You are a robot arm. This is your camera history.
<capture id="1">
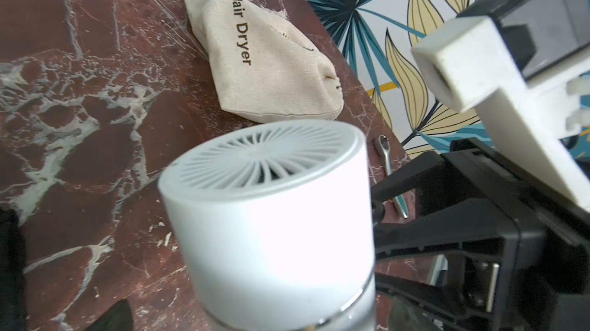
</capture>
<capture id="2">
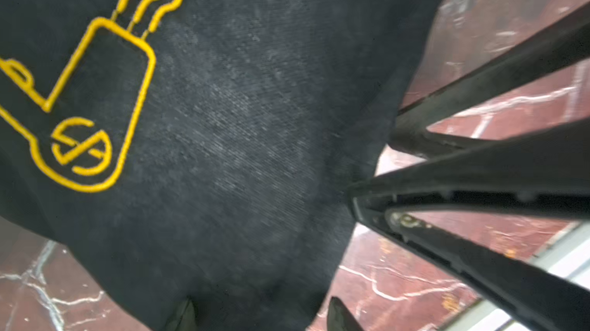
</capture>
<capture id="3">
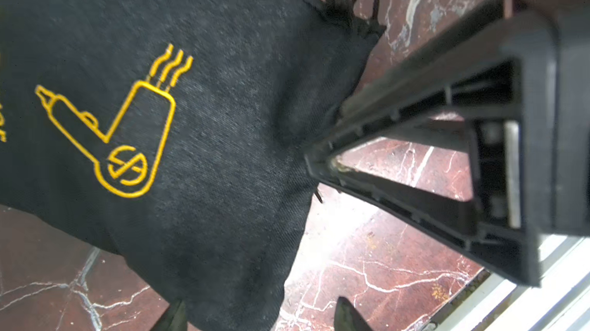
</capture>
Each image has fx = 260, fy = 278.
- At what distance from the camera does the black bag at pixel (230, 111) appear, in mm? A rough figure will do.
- The depth is 136 mm.
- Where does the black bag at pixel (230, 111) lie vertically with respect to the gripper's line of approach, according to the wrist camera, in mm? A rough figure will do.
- I'd say 48 mm up.
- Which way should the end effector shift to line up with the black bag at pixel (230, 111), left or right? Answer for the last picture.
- Left, that's it.
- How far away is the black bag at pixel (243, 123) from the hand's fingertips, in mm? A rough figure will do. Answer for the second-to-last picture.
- Estimated at 63 mm.
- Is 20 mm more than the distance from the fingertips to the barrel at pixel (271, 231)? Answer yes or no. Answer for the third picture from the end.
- no
